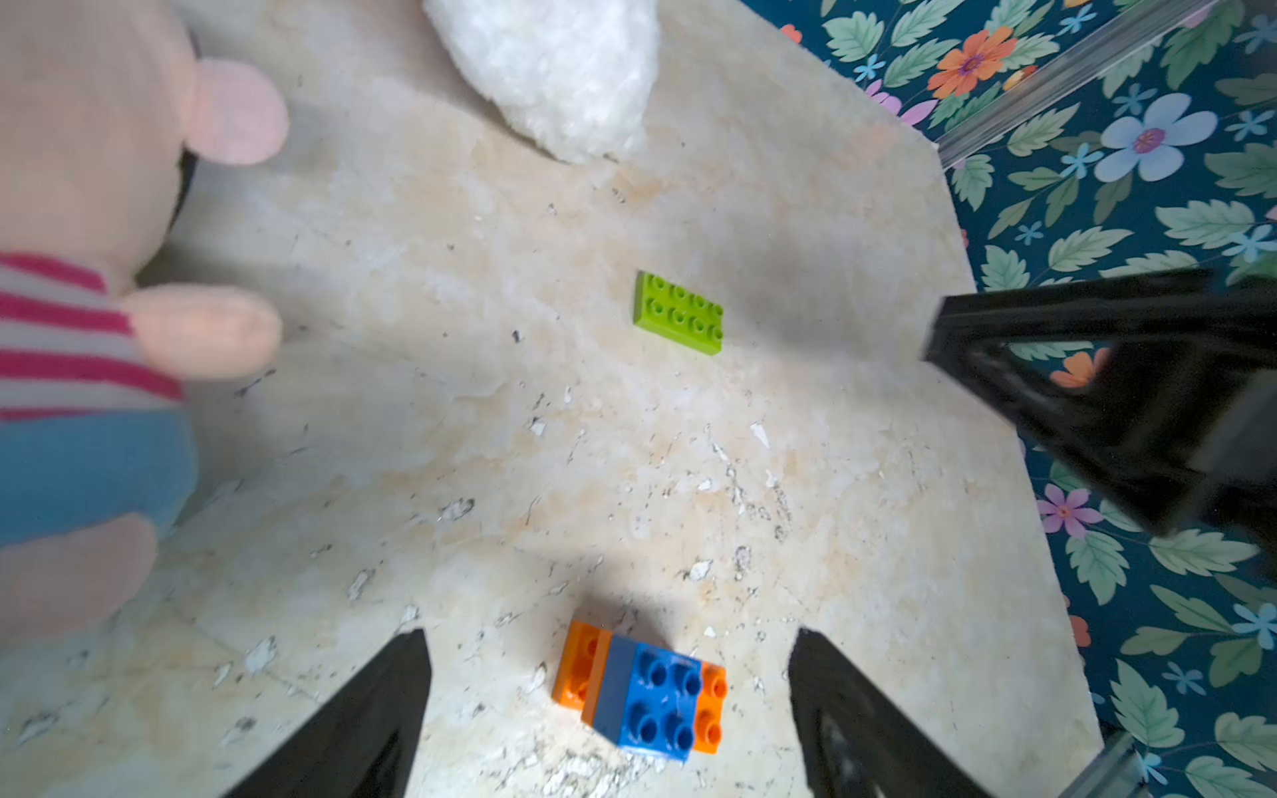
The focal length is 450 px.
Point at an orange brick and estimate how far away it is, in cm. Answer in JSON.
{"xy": [715, 674], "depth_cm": 19.5}
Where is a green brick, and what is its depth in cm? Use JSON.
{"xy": [676, 314], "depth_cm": 27.6}
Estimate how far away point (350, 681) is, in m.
0.077
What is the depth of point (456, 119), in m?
0.242
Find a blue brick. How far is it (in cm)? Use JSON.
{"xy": [649, 691], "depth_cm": 16.0}
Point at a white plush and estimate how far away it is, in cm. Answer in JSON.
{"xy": [561, 59], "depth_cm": 18.8}
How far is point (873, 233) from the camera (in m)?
0.474
